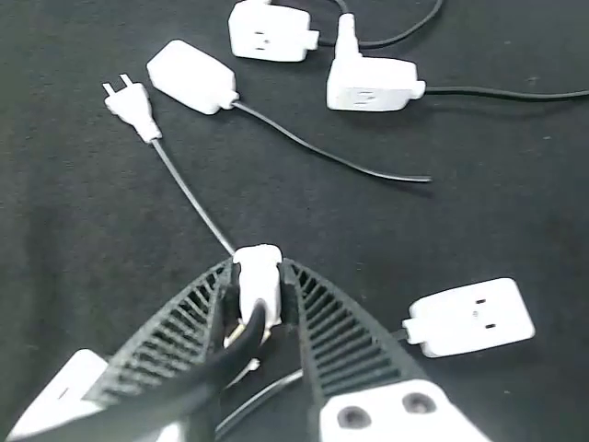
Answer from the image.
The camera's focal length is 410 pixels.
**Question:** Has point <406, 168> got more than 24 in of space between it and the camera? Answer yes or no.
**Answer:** No

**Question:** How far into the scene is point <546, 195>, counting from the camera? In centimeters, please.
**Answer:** 24.6 cm

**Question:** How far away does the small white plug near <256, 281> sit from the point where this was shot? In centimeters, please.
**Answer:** 12.1 cm

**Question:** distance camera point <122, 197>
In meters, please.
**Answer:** 0.250 m

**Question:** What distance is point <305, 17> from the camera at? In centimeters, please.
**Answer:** 27.3 cm

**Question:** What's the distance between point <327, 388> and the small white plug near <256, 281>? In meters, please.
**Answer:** 0.045 m

